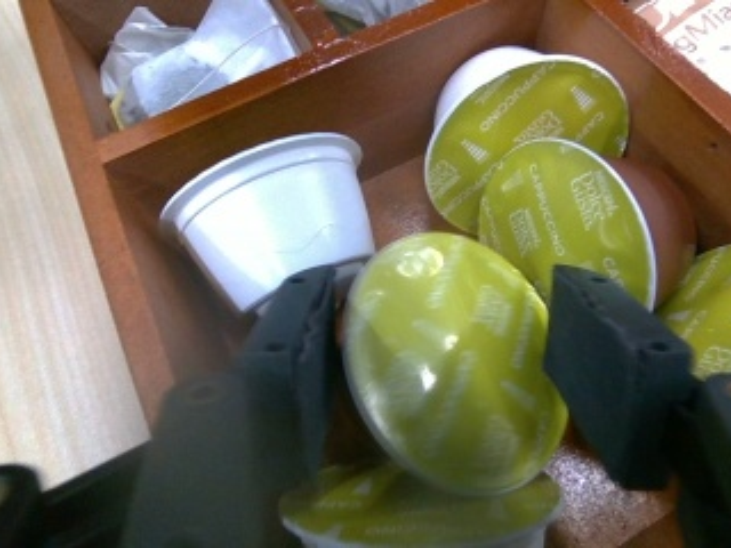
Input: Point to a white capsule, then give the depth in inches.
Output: 272,218, 4 inches
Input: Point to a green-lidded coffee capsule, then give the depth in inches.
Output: 446,359, 3 inches
